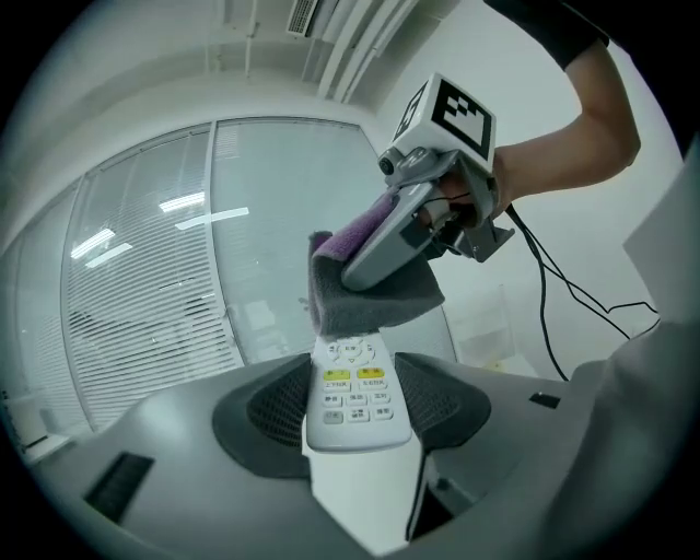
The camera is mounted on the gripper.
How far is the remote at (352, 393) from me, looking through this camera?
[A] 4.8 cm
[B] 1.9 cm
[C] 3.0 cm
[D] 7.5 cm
D
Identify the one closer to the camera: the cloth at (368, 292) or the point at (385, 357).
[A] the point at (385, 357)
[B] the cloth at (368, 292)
A
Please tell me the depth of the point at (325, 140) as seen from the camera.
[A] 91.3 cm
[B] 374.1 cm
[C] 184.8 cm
A
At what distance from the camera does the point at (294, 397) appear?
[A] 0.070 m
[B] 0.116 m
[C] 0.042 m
A
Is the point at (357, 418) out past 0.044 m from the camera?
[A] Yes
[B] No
A
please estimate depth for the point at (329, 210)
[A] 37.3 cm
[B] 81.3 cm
B
